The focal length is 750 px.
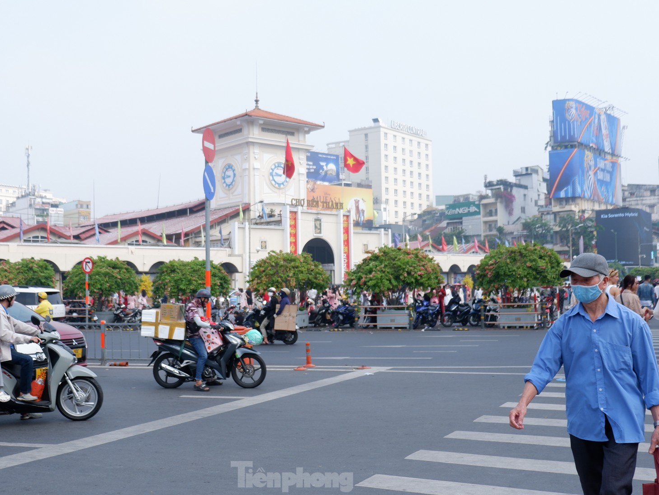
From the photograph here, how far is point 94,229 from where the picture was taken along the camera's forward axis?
5739 cm

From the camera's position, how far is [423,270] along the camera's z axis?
26.8 m

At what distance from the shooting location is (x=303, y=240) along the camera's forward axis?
5597cm

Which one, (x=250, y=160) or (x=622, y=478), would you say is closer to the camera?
(x=622, y=478)

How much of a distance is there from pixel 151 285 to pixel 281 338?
22880 millimetres

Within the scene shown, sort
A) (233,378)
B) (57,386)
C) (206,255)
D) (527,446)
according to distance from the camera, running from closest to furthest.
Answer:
(527,446), (57,386), (233,378), (206,255)

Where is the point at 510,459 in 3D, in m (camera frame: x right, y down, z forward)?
(1.51, 1.77, 6.39)

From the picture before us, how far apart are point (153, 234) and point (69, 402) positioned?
46.5m

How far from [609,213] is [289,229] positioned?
42.0 m

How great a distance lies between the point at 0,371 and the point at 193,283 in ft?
90.2

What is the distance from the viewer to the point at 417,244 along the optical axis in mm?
74834

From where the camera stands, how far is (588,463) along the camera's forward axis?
3.79 m

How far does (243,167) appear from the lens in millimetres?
67192

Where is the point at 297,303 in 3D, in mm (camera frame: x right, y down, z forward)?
(-1446, 2511, 33785)

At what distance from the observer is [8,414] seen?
26.9ft

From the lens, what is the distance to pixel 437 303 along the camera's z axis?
94.4ft

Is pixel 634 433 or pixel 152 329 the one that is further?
pixel 152 329

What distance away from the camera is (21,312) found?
466 inches

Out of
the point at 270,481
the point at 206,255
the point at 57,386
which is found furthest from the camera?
the point at 206,255

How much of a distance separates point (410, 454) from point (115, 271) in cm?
2887

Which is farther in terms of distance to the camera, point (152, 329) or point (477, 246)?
point (477, 246)

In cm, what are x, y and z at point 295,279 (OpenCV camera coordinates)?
(-152, 141, 3312)

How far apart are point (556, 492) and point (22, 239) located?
4354cm
